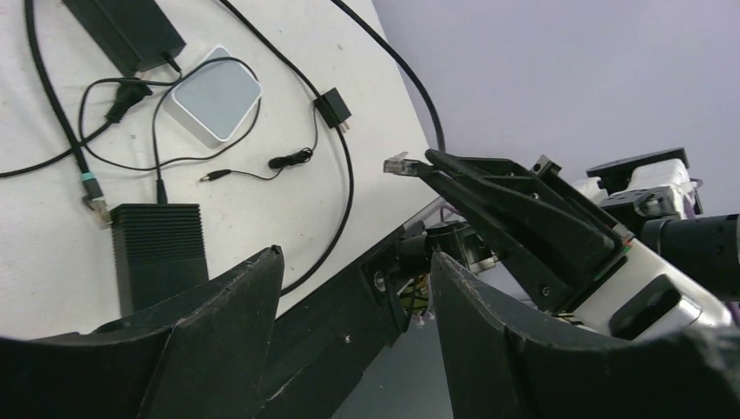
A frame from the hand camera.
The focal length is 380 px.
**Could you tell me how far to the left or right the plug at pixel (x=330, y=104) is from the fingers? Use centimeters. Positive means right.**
-5.2

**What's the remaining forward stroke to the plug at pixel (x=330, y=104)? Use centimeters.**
37.5

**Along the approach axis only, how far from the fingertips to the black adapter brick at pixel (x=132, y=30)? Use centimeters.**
24.6

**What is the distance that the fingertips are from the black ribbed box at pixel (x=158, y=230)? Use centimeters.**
23.6

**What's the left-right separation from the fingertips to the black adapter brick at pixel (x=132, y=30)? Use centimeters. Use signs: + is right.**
-20.3

